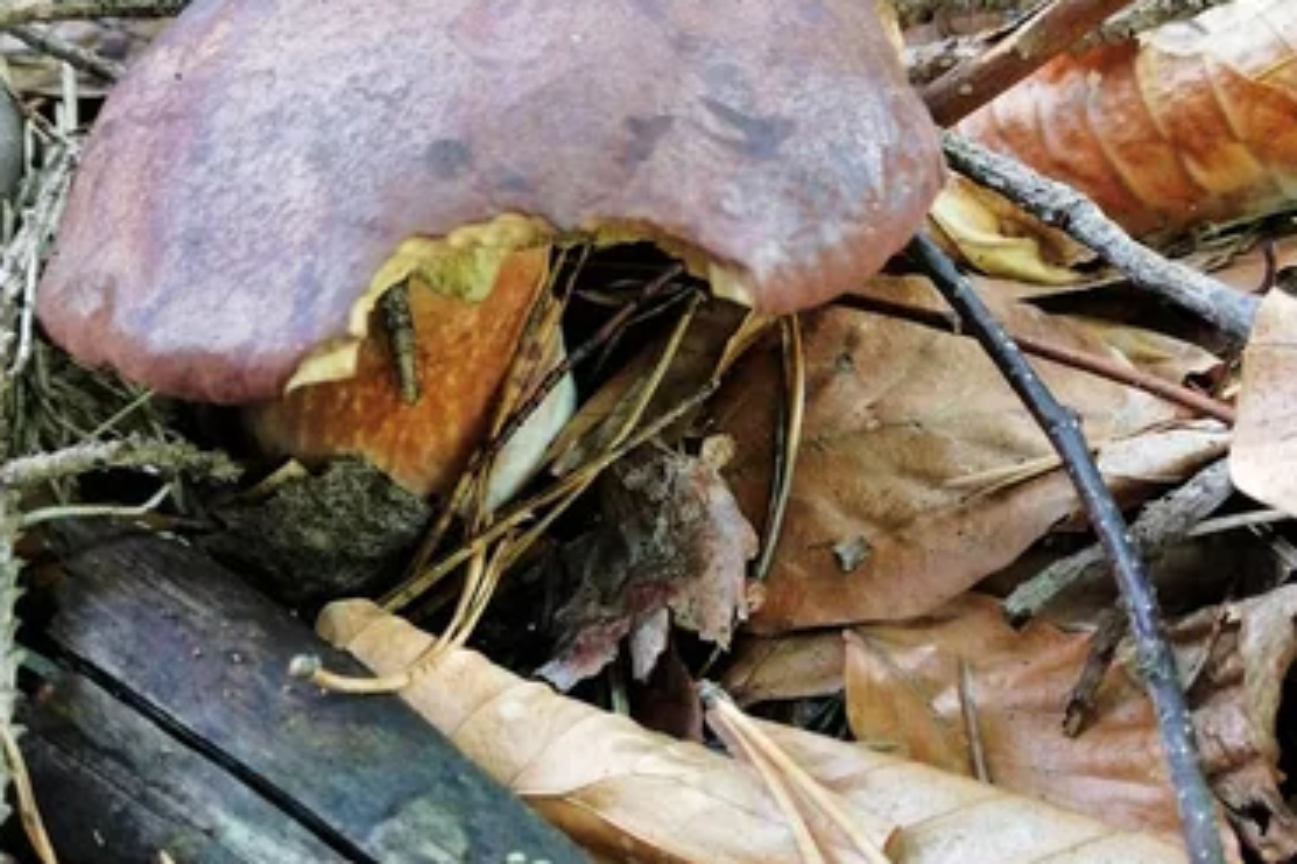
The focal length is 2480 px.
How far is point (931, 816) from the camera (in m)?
0.234
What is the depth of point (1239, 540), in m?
0.261
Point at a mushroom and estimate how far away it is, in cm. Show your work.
Position in the image: (480, 148)
Edge pixels: (47, 274), (893, 29)
Apparent size = √((893 − 47)² + (274 − 29)²) = 881 px
Actual size ≈ 7.7 cm
Depth = focal length × actual size ÷ apparent size = 2480 × 7.7 ÷ 881 = 21.7 cm
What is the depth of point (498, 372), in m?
0.258
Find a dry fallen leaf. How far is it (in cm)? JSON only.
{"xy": [1239, 99], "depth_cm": 28.0}
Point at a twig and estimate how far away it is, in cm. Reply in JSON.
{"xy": [1193, 823], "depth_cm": 21.4}
